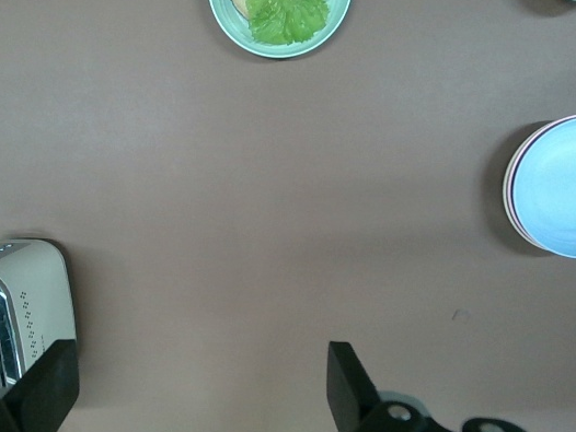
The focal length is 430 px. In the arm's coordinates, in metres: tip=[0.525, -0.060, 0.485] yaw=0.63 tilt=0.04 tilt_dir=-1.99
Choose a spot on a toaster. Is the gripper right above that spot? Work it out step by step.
Toaster: pixel (4, 287)
Where the gripper would land: (233, 213)
Offset right in the image ≈ -0.272 m
Offset up in the image ≈ -0.066 m
Image right, in the arm's axes = (cos(yaw), sin(yaw)) = (cos(0.63), sin(0.63)) = (0.808, 0.589)
Image up, in the arm's axes = (-sin(yaw), cos(yaw)) = (-0.589, 0.808)
Move = offset right × image right + offset up × image up = -0.272 × (0.808, 0.589) + (-0.066) × (-0.589, 0.808) = (-0.181, -0.214) m
New position = tip + move = (0.525, -0.060) + (-0.181, -0.214) = (0.344, -0.274) m
Distance to move = √((-0.181)² + (-0.214)²) = 0.280 m
Lined up (within 0.02 m)? 0.280 ≥ 0.02, so no
